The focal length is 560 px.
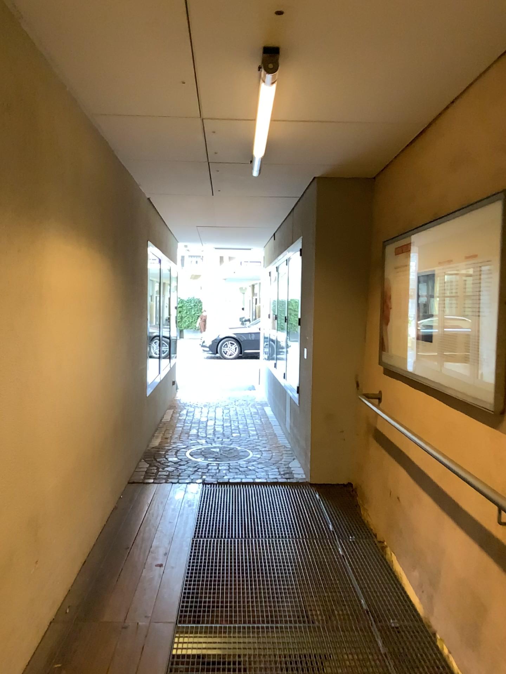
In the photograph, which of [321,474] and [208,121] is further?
[321,474]

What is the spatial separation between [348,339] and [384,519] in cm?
155

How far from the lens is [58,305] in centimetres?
268

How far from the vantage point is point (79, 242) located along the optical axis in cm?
306

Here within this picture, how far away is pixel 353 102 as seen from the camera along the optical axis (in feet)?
9.44

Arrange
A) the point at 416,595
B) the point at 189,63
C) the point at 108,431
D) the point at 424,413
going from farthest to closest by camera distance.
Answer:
the point at 108,431
the point at 424,413
the point at 416,595
the point at 189,63

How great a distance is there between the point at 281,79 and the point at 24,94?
112 cm

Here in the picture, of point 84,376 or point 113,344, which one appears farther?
point 113,344

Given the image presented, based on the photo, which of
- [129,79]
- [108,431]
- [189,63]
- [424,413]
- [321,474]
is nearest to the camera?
[189,63]

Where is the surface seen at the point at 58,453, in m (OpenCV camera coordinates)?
(-0.94, 0.56, 2.69)

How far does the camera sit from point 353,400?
4.74 m

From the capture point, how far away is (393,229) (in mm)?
3984

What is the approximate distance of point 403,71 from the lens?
2500 mm

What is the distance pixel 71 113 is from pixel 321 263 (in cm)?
249

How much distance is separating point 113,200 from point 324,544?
8.88 ft

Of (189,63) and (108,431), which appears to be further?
(108,431)

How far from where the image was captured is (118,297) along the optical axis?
4188 mm

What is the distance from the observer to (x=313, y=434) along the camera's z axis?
4758 millimetres

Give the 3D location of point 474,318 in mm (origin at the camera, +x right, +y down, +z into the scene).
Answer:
(957, -72, 2445)

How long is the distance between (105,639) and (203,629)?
442 millimetres

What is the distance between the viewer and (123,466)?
450cm

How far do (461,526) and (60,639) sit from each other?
1865mm

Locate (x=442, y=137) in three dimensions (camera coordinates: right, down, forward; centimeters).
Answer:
(102, -107, 304)
